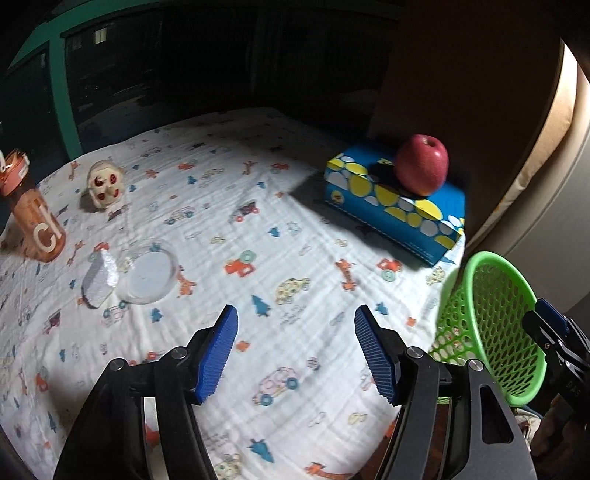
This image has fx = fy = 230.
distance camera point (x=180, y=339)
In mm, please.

216 millimeters

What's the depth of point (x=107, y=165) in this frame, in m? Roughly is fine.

0.28 meters

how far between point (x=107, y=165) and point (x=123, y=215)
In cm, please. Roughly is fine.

10 centimeters

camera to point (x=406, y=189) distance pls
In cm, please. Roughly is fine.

29 centimeters

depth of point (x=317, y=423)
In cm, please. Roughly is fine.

18 centimeters

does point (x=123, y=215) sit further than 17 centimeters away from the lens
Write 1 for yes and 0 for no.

1

